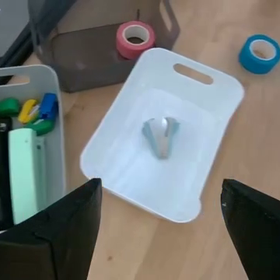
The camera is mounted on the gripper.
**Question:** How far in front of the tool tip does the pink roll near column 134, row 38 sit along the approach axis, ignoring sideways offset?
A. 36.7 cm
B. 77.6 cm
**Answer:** A.

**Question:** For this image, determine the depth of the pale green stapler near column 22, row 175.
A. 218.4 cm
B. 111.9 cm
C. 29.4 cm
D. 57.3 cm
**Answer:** C.

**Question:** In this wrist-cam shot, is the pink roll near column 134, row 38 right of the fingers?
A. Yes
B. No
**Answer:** B.

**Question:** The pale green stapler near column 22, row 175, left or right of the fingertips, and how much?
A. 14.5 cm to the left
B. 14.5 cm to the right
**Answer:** A.

